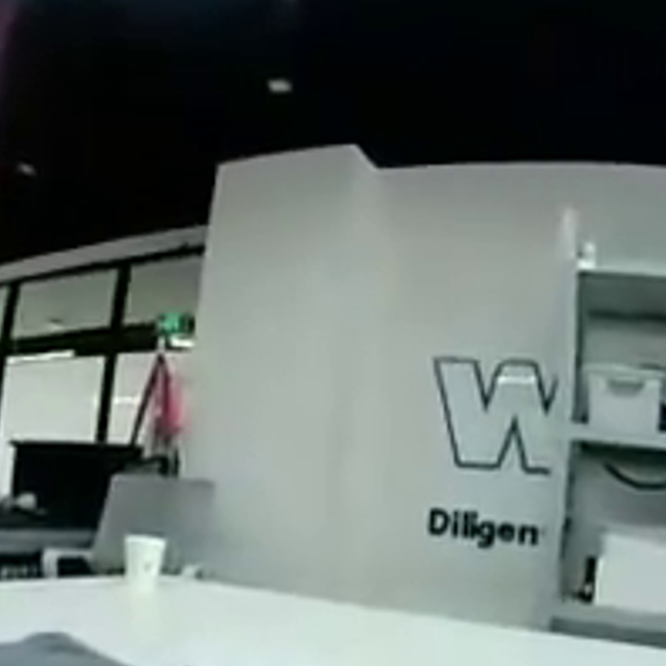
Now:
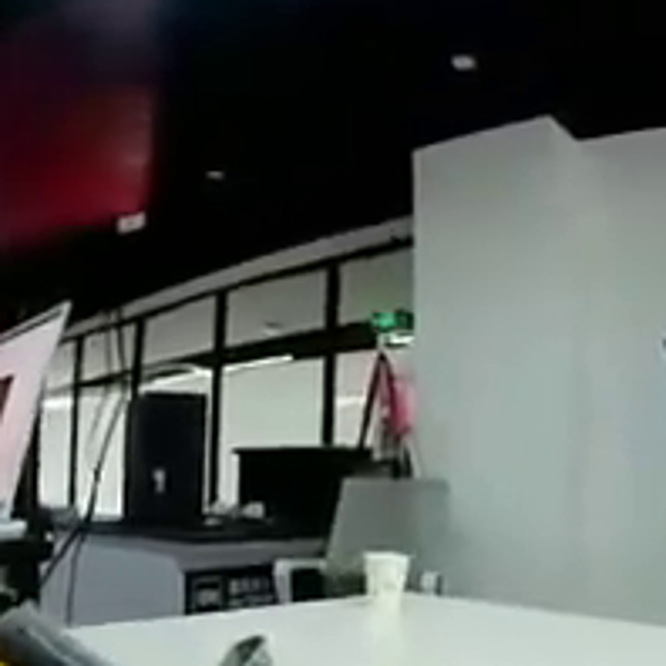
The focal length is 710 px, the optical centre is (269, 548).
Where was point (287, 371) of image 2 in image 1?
[68, 367]
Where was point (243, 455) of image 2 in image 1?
[19, 447]
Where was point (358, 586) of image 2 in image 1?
[118, 570]
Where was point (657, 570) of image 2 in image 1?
[410, 572]
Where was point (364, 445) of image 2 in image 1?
[136, 443]
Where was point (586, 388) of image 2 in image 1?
[354, 401]
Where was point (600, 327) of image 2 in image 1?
[373, 345]
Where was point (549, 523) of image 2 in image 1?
[309, 525]
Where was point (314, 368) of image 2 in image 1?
[94, 365]
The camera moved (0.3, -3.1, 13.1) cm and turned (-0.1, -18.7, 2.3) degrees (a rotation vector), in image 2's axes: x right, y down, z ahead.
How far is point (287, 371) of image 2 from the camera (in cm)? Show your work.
Same point in image 1: (68, 367)
Lens distortion: too large to triangulate
Depth ≈ 486.9 cm
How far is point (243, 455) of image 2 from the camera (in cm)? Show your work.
Same point in image 1: (19, 447)
Lens distortion: too large to triangulate
Depth ≈ 420.6 cm
